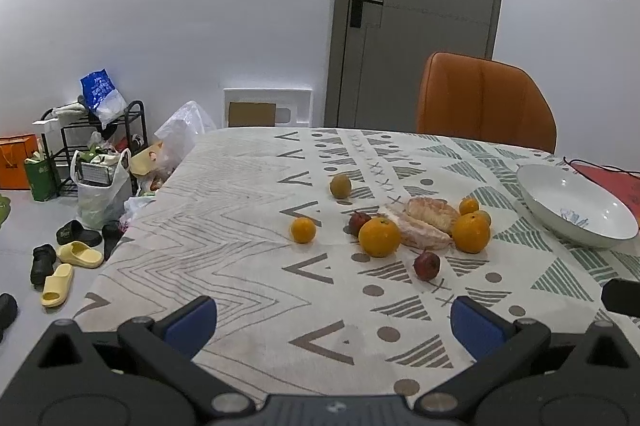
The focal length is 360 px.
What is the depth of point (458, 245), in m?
0.352
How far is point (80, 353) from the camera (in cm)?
6.3
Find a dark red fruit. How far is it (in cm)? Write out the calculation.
Position in the image: (427, 265)
Opposite edges: (422, 280), (430, 252)
Size in the image = sqrt((430 - 422)^2 + (280 - 252)^2) = 29 px
Actual size ≈ 2.6 cm
Depth = focal length * actual size / size in the image = 360 * 2.6 / 29 = 32.3 cm
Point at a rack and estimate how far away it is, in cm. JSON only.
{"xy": [133, 113], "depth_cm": 160.3}
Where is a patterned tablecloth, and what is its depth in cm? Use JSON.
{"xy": [225, 230], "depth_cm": 34.4}
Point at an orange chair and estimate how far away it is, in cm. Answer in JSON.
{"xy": [486, 103], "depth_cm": 91.9}
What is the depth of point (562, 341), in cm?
7.9
